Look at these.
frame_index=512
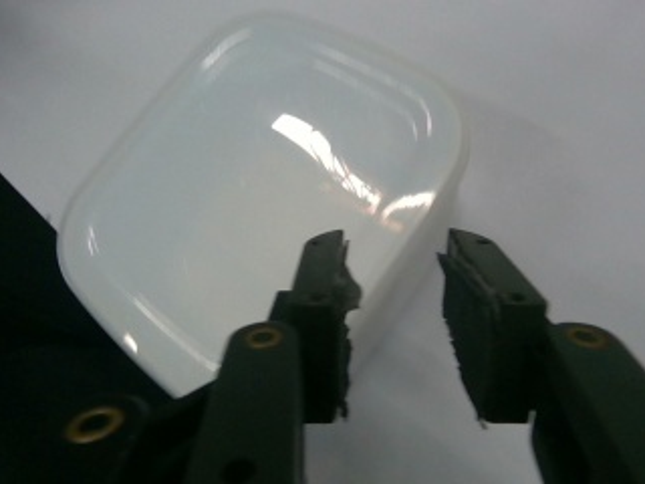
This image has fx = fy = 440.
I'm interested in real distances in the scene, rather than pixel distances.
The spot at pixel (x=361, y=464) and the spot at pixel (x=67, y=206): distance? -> roughly 20 cm
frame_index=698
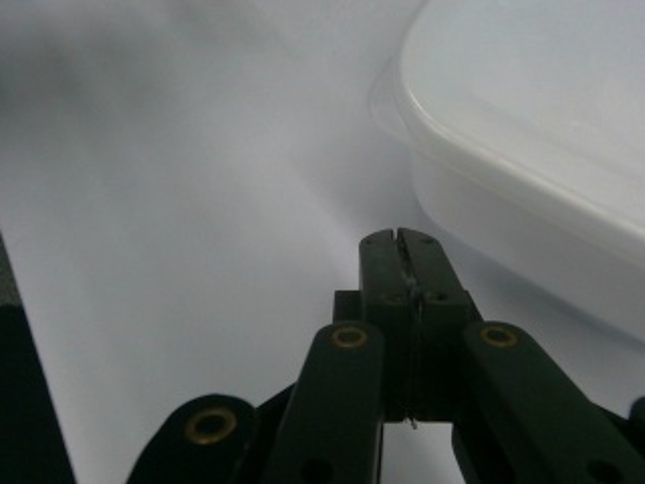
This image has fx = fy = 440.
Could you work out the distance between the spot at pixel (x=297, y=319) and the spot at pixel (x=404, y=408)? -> roughly 8 cm
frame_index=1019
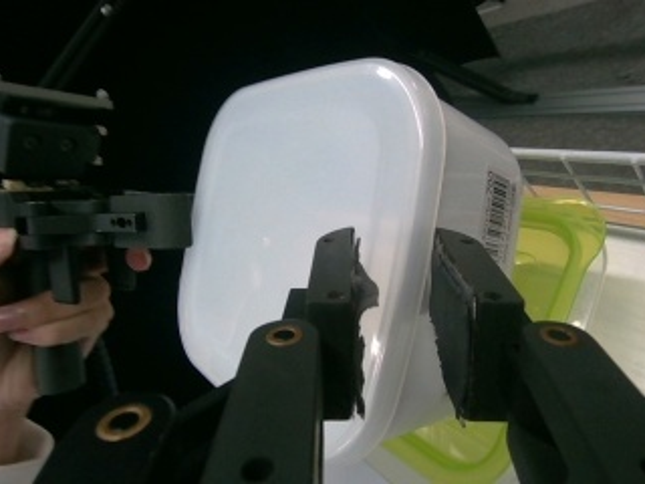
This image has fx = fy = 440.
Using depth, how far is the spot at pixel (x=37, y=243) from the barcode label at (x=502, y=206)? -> roughly 19 cm
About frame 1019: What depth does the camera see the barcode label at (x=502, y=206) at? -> roughly 13 cm
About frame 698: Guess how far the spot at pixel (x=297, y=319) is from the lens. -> roughly 15 cm
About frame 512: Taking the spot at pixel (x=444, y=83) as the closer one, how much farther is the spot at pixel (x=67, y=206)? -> roughly 4 cm
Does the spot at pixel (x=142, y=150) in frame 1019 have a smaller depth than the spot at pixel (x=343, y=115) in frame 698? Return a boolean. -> false
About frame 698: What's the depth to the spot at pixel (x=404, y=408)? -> roughly 8 cm
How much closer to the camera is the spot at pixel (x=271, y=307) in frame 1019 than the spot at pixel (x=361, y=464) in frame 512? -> 3 cm
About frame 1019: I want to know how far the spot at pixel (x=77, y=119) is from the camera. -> roughly 26 cm
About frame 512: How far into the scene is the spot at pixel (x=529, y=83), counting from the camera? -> roughly 20 cm
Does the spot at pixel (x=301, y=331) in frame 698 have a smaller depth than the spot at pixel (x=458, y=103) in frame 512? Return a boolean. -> true
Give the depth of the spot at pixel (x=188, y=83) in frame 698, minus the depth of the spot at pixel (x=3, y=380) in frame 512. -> -9 cm
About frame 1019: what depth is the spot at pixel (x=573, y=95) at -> roughly 131 cm
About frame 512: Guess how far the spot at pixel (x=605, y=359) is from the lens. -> roughly 6 cm
